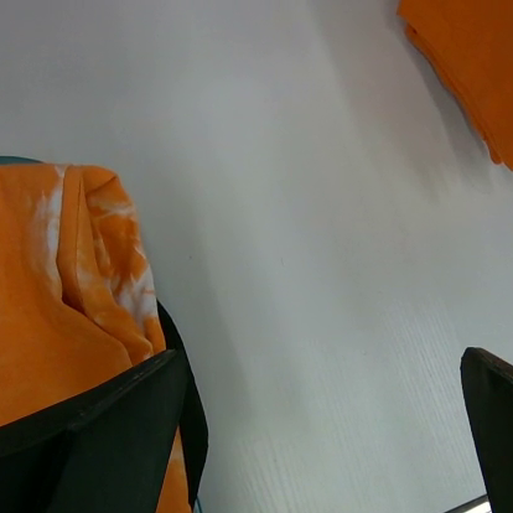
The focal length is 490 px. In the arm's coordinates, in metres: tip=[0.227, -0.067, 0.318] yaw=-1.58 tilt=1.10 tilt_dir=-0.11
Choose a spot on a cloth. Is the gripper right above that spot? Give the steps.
Cloth: pixel (37, 309)
Going straight down, the gripper lands at: (264, 389)
Gap right in the picture ≈ -0.148 m
Gap up in the picture ≈ 0.044 m
Picture right, in the arm's axes = (cos(yaw), sin(yaw)) = (cos(-1.58), sin(-1.58)) = (-0.009, -1.000)
Picture up, in the arm's axes = (-sin(yaw), cos(yaw)) = (1.000, -0.009)
Move = gap right · picture right + gap up · picture up = -0.148 · (-0.009, -1.000) + 0.044 · (1.000, -0.009) = (0.045, 0.148) m
Goal = tip + move = (0.227, -0.067) + (0.045, 0.148) = (0.272, 0.081) m
Length of the move = √(0.045² + 0.148²) = 0.155 m
Lined up (within 0.02 m)? 0.155 ≥ 0.02, so no
